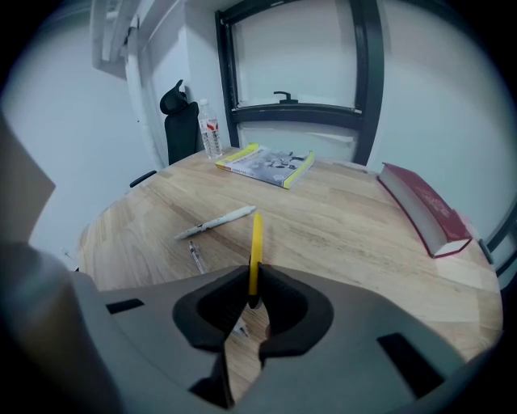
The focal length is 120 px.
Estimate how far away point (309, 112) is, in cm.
56.2
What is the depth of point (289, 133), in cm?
73.7
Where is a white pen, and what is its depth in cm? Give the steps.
Position in the image: (216, 221)
Endpoints: (174, 238), (255, 207)
Apparent size = √((255 - 174)² + (238 - 207)²) = 87 px
Real size ≈ 14.7 cm
Distance = focal length · real size / apparent size = 120 · 14.7 / 87 = 20.3 cm
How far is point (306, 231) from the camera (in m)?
0.172
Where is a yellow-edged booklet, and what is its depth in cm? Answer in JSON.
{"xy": [266, 164], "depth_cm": 33.3}
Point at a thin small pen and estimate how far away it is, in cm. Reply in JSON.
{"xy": [196, 257], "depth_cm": 15.3}
